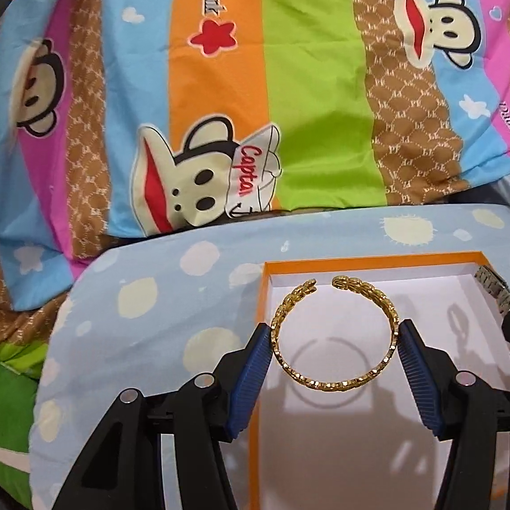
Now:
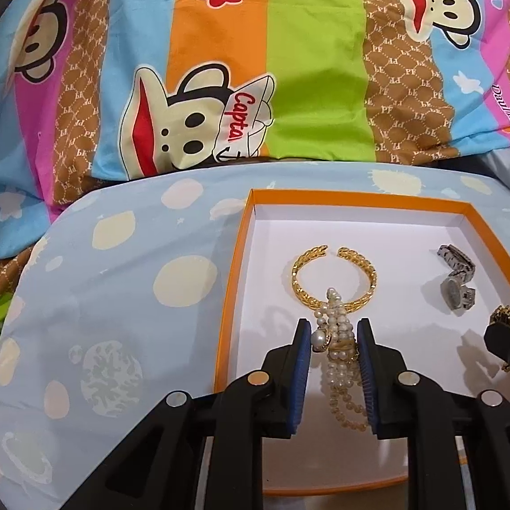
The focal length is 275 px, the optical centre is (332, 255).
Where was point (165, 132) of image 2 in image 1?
[175, 192]
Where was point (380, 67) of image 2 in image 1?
[384, 101]
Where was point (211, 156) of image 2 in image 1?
[224, 213]
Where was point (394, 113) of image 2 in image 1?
[402, 152]
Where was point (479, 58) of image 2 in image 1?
[483, 77]
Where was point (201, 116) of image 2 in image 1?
[210, 172]
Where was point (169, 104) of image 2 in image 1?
[176, 163]
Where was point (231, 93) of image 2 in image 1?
[237, 146]
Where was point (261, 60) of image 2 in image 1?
[263, 108]
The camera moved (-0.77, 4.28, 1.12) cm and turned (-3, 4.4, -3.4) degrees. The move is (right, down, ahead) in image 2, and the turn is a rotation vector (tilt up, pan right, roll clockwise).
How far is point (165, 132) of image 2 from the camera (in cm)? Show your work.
Same point in image 1: (175, 192)
Lens distortion: too large to triangulate
Depth by eye ~ 26.3 cm
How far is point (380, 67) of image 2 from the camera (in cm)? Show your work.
Same point in image 1: (384, 101)
Lens distortion: too large to triangulate
Depth by eye ~ 34.7 cm
